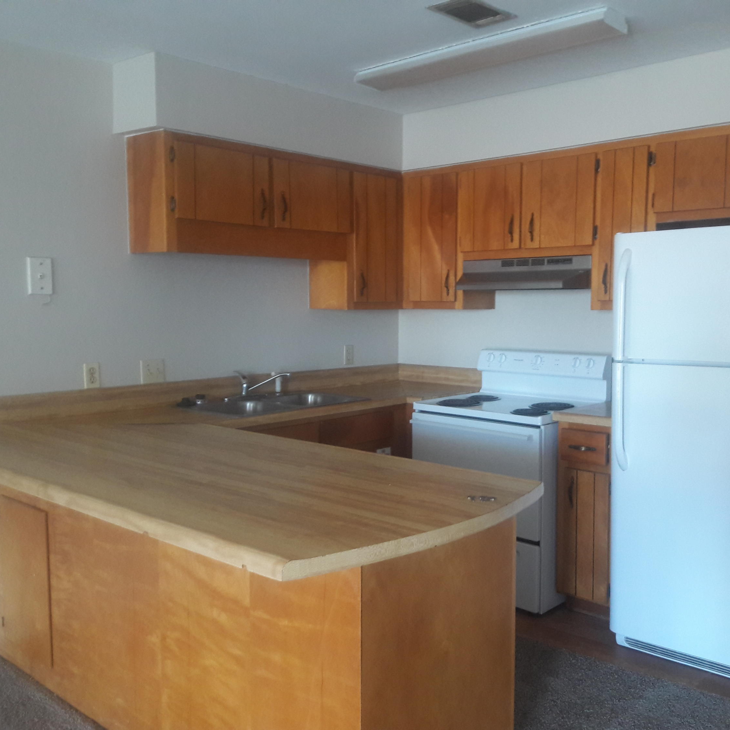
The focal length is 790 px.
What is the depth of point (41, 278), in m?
3.25
